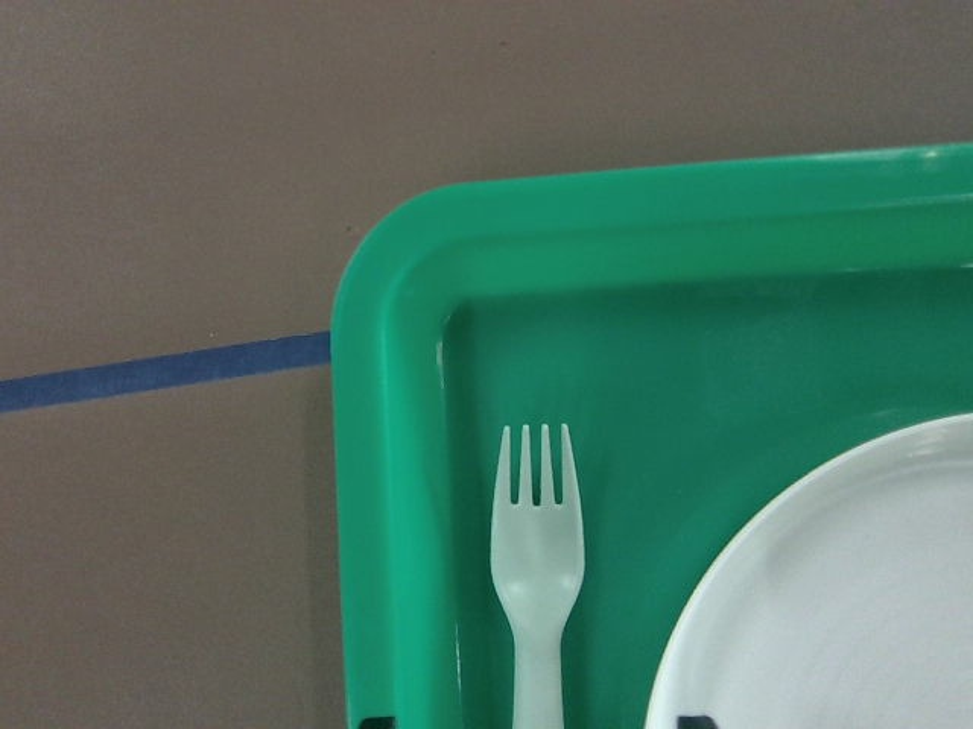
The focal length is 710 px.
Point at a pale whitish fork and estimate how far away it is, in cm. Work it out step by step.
Position in the image: (531, 545)
Edge pixels: (491, 576), (583, 576)
Apparent size = 583 - 491 = 92 px
True size: about 2.5 cm
Distance = focal length * true size / apparent size = 710 * 2.5 / 92 = 19.3 cm
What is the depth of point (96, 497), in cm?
22.2
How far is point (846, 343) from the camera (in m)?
0.200
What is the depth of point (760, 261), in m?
0.195
